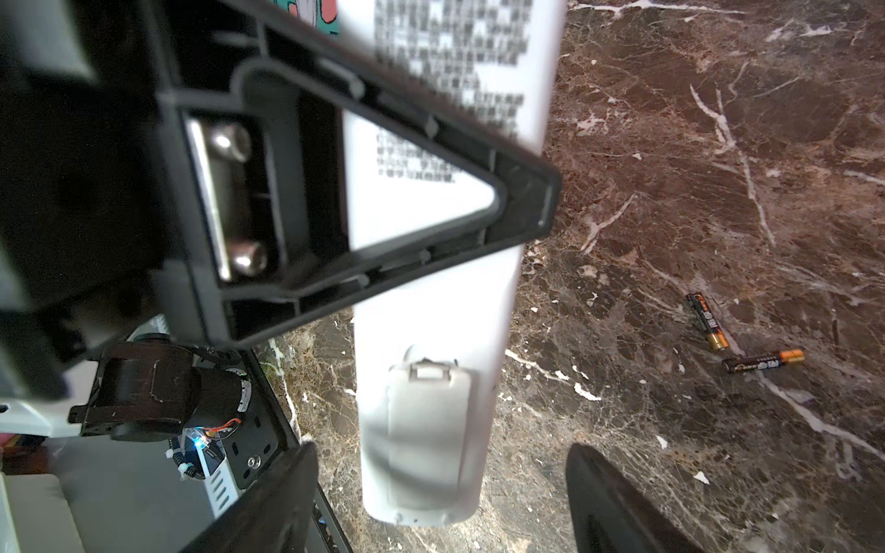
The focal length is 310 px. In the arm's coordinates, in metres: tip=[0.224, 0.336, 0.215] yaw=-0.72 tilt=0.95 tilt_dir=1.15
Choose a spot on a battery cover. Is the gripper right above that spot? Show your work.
Battery cover: pixel (426, 420)
Spot straight below the gripper: (449, 461)
Gap right in the image ≈ -0.003 m
Gap up in the image ≈ 0.012 m
Image right, in the arm's axes = (cos(yaw), sin(yaw)) = (cos(-0.72), sin(-0.72)) = (0.752, -0.659)
Image up, in the arm's axes = (-sin(yaw), cos(yaw)) = (0.659, 0.752)
Move = gap right × image right + gap up × image up = -0.003 × (0.752, -0.659) + 0.012 × (0.659, 0.752) = (0.006, 0.011) m
New position = tip + move = (0.224, 0.336) + (0.006, 0.011) = (0.230, 0.347) m
Distance to move = √(0.006² + 0.011²) = 0.013 m
Lined up (within 0.02 m)? 0.013 < 0.02, so yes
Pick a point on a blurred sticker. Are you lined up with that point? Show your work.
Blurred sticker: pixel (479, 96)
Spot straight below the gripper: (449, 461)
Gap right in the image ≈ 0.033 m
Gap up in the image ≈ 0.070 m
Image right, in the arm's axes = (cos(yaw), sin(yaw)) = (cos(-0.72), sin(-0.72)) = (0.752, -0.659)
Image up, in the arm's axes = (-sin(yaw), cos(yaw)) = (0.659, 0.752)
Move = gap right × image right + gap up × image up = 0.033 × (0.752, -0.659) + 0.070 × (0.659, 0.752) = (0.071, 0.031) m
New position = tip + move = (0.224, 0.336) + (0.071, 0.031) = (0.295, 0.367) m
Distance to move = √(0.071² + 0.031²) = 0.077 m
Lined up (within 0.02 m)? 0.077 ≥ 0.02, so no
